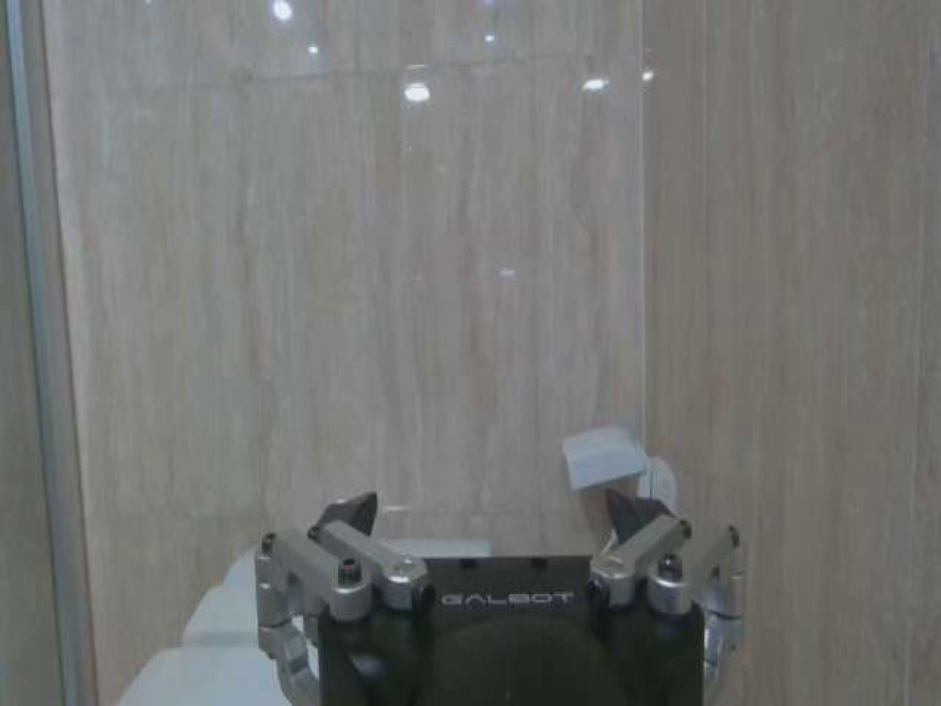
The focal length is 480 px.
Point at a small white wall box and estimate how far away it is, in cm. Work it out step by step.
Pixel: (606, 455)
Opposite edges: (566, 464), (640, 446)
Size in the image = √((640 - 566)² + (464 - 446)²) = 76 px
True size ≈ 10.8 cm
Distance = focal length × true size / size in the image = 480 × 10.8 / 76 = 68.2 cm
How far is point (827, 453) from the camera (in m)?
0.356
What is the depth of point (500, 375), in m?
0.817
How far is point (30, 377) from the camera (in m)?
0.837
